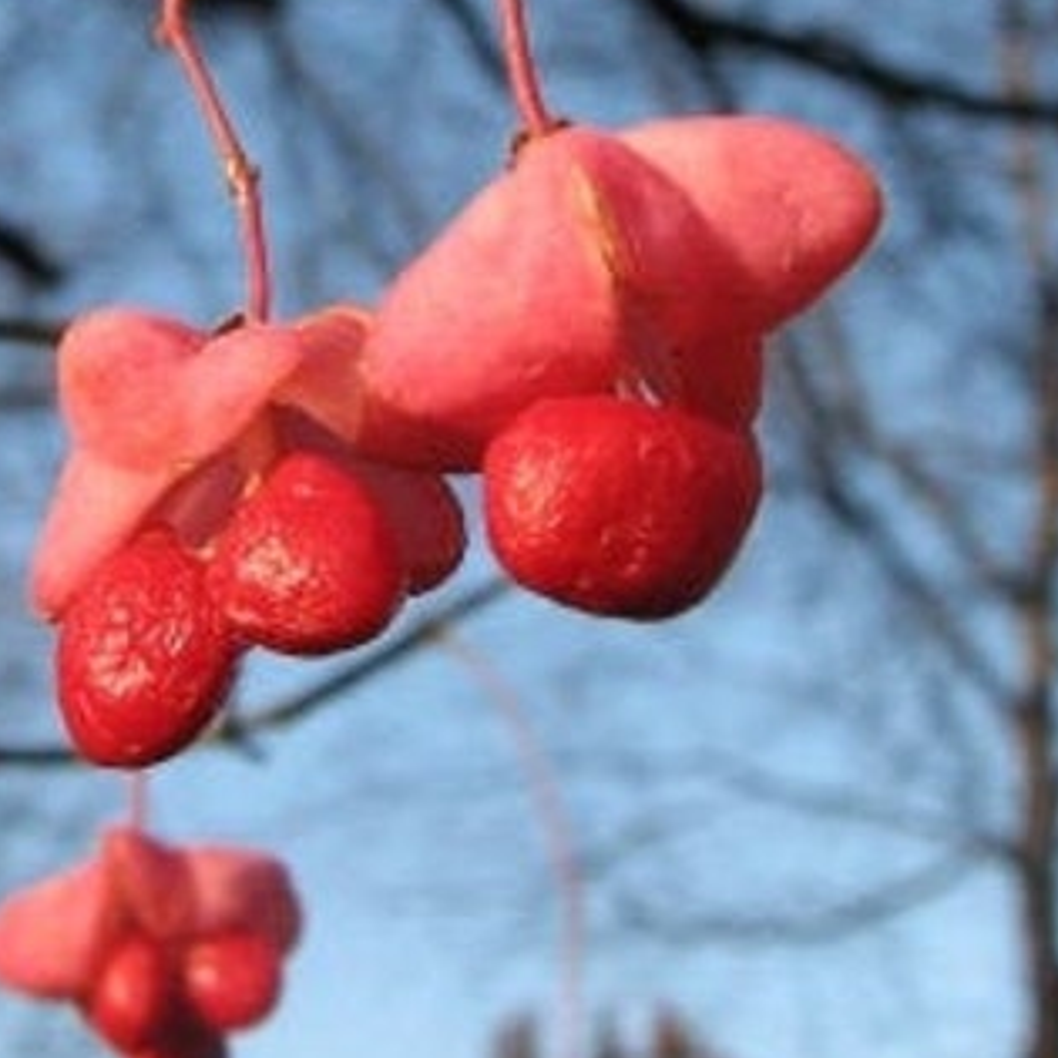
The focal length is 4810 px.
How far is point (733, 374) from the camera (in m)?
0.127
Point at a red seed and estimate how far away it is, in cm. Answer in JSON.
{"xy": [619, 502], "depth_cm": 12.0}
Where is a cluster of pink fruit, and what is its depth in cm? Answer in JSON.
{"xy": [428, 394], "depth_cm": 12.3}
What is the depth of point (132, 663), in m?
0.126
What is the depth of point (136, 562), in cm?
12.9
